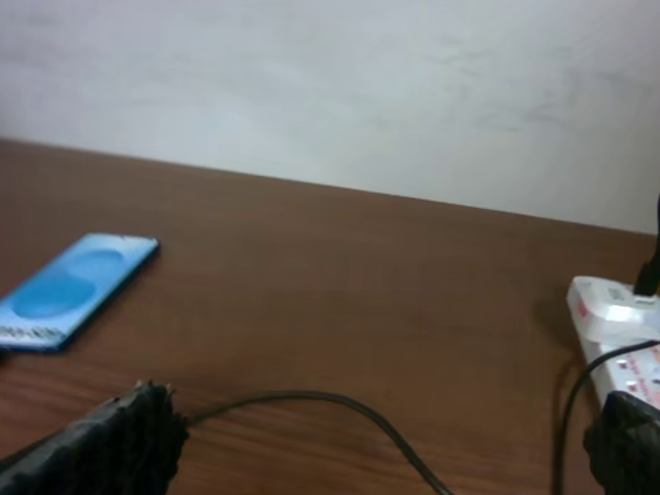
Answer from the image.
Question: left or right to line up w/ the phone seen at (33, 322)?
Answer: left

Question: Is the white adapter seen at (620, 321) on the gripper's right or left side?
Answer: right

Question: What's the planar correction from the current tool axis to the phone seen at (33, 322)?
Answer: left: 26.4 centimetres, down: 11.6 centimetres

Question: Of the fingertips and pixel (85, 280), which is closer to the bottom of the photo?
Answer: the fingertips

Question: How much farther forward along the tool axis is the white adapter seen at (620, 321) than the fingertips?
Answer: about 21.3 centimetres

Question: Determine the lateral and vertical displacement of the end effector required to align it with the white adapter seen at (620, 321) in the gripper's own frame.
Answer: right: 17.4 centimetres, down: 12.1 centimetres

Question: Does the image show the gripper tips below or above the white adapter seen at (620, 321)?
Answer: below

